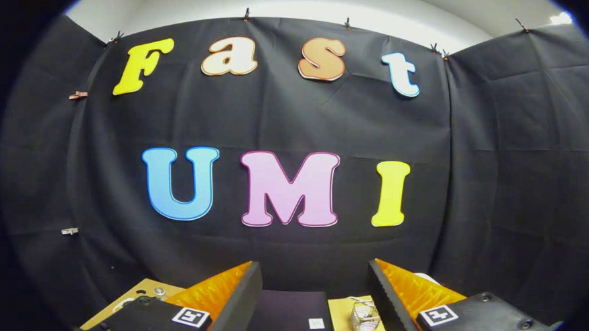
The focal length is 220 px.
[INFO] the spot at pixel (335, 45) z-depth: 85.9 cm.
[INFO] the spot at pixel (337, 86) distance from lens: 85.0 cm.
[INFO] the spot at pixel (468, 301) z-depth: 5.2 cm.
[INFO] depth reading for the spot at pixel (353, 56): 85.9 cm.
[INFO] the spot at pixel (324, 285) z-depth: 81.0 cm.
